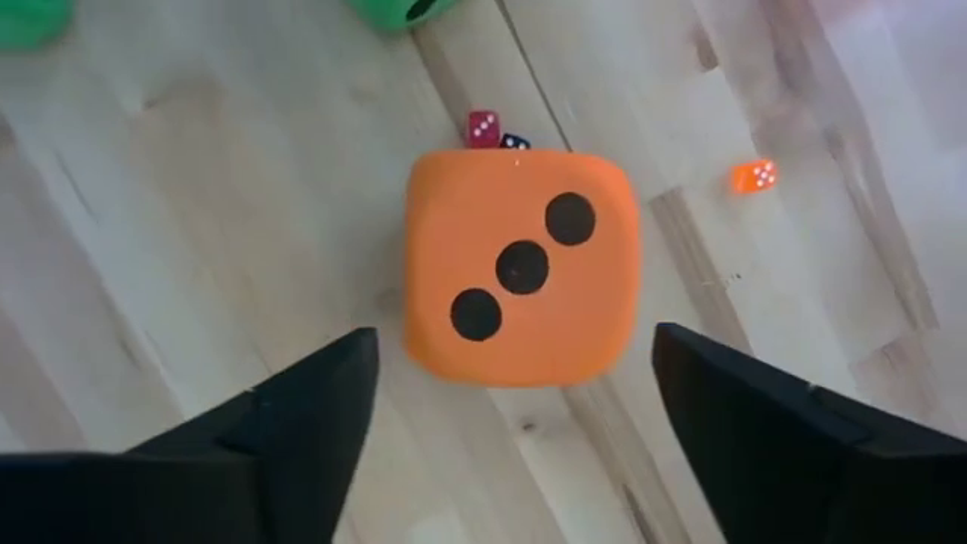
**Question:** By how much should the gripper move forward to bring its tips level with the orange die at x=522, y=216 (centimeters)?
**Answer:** 5.9 centimeters

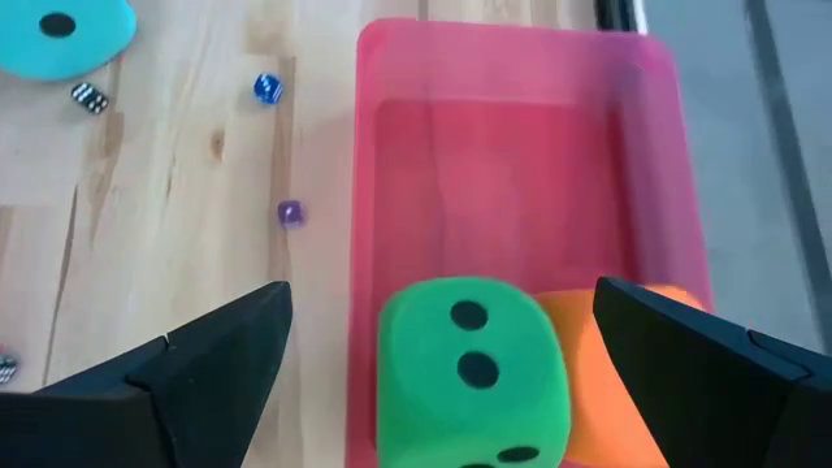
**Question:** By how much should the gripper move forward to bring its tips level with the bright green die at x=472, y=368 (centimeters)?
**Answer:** 5.0 centimeters

